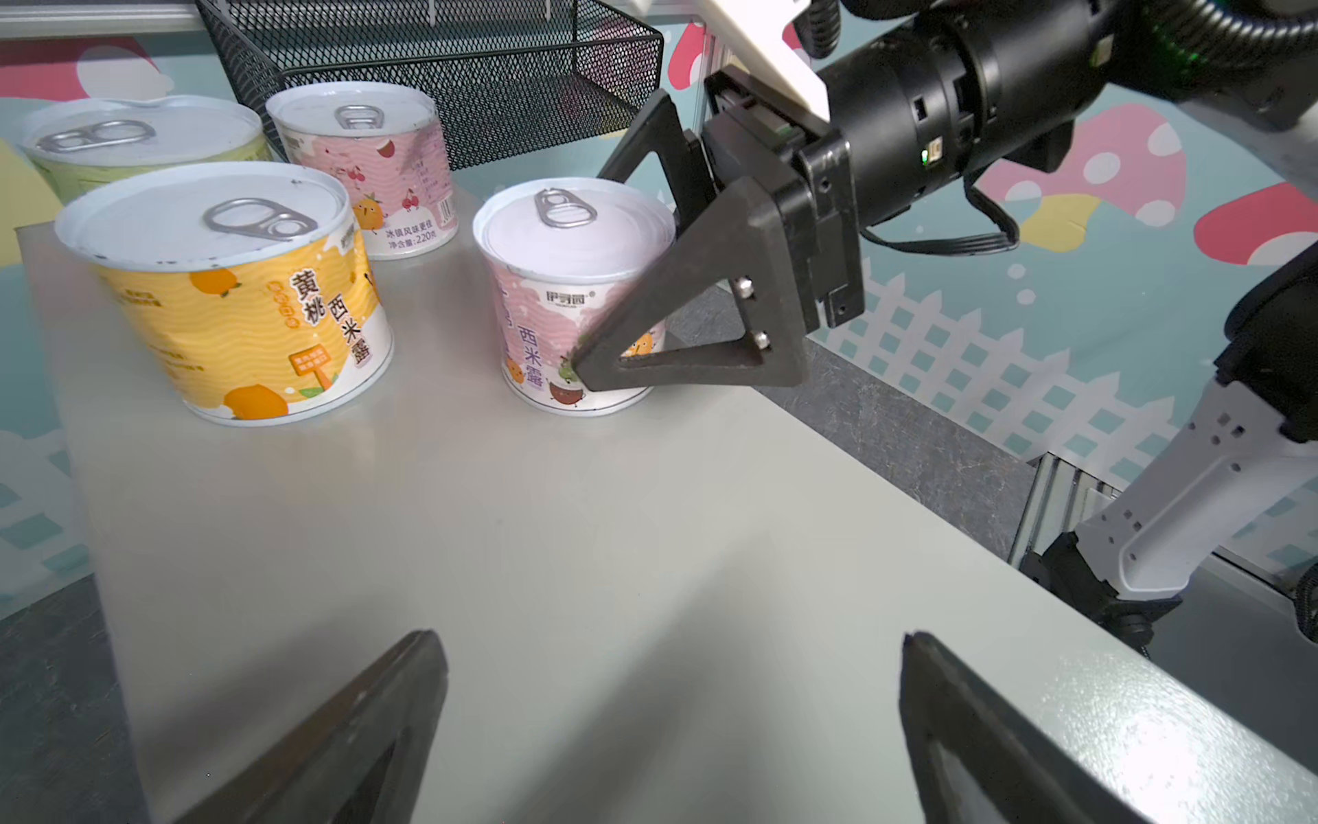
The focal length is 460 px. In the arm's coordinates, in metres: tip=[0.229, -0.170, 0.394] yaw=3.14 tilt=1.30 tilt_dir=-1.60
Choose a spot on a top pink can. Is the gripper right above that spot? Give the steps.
Top pink can: at (364, 130)
Spot straight below the gripper: (651, 722)
Offset right in the image ≈ -0.144 m
Offset up in the image ≈ 0.209 m
Image right, in the arm's axes = (cos(yaw), sin(yaw)) = (cos(3.14), sin(3.14)) = (-1.000, 0.002)
Image up, in the arm's axes = (-sin(yaw), cos(yaw)) = (-0.002, -1.000)
Move = offset right * image right + offset up * image up = -0.144 * (-1.000, 0.002) + 0.209 * (-0.002, -1.000) = (0.144, -0.209) m
New position = tip + move = (0.229, -0.170) + (0.144, -0.209) = (0.373, -0.379) m
Length of the move = sqrt(0.144^2 + (-0.209)^2) = 0.254 m
Lined up (within 0.02 m)? 0.254 >= 0.02, so no
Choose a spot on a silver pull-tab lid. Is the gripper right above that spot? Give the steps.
Silver pull-tab lid: at (281, 224)
Spot straight below the gripper: (651, 722)
Offset right in the image ≈ -0.131 m
Offset up in the image ≈ 0.118 m
Image right, in the arm's axes = (cos(yaw), sin(yaw)) = (cos(3.14), sin(3.14)) = (-1.000, 0.002)
Image up, in the arm's axes = (-sin(yaw), cos(yaw)) = (-0.002, -1.000)
Move = offset right * image right + offset up * image up = -0.131 * (-1.000, 0.002) + 0.118 * (-0.002, -1.000) = (0.131, -0.118) m
New position = tip + move = (0.229, -0.170) + (0.131, -0.118) = (0.360, -0.288) m
Length of the move = sqrt(0.131^2 + (-0.118)^2) = 0.176 m
Lined up (within 0.02 m)? 0.176 >= 0.02, so no
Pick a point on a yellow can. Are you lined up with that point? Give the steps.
Yellow can: at (226, 250)
Spot straight below the gripper: (651, 722)
Offset right in the image ≈ -0.135 m
Offset up in the image ≈ 0.098 m
Image right, in the arm's axes = (cos(yaw), sin(yaw)) = (cos(3.14), sin(3.14)) = (-1.000, 0.002)
Image up, in the arm's axes = (-sin(yaw), cos(yaw)) = (-0.002, -1.000)
Move = offset right * image right + offset up * image up = -0.135 * (-1.000, 0.002) + 0.098 * (-0.002, -1.000) = (0.135, -0.098) m
New position = tip + move = (0.229, -0.170) + (0.135, -0.098) = (0.364, -0.268) m
Length of the move = sqrt(0.135^2 + (-0.098)^2) = 0.167 m
Lined up (within 0.02 m)? 0.167 >= 0.02, so no
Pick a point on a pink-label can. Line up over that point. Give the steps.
Pink-label can: at (570, 235)
Spot straight below the gripper: (651, 722)
Offset right in the image ≈ -0.035 m
Offset up in the image ≈ 0.125 m
Image right, in the arm's axes = (cos(yaw), sin(yaw)) = (cos(3.14), sin(3.14)) = (-1.000, 0.002)
Image up, in the arm's axes = (-sin(yaw), cos(yaw)) = (-0.002, -1.000)
Move = offset right * image right + offset up * image up = -0.035 * (-1.000, 0.002) + 0.125 * (-0.002, -1.000) = (0.035, -0.125) m
New position = tip + move = (0.229, -0.170) + (0.035, -0.125) = (0.264, -0.295) m
Length of the move = sqrt(0.035^2 + (-0.125)^2) = 0.130 m
Already lined up (within 0.02 m)? 0.130 >= 0.02, so no
